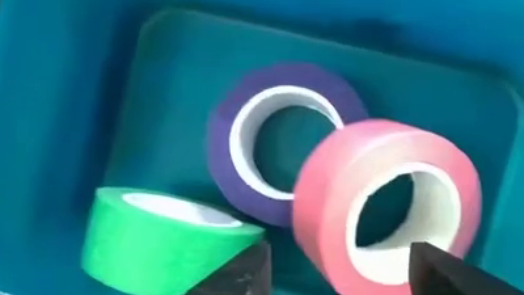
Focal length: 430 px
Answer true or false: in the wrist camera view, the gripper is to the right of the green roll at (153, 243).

True.

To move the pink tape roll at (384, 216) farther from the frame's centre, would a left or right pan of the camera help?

Left.

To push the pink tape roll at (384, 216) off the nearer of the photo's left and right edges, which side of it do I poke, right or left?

Left.

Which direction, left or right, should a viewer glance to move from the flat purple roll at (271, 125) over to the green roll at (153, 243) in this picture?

Left.

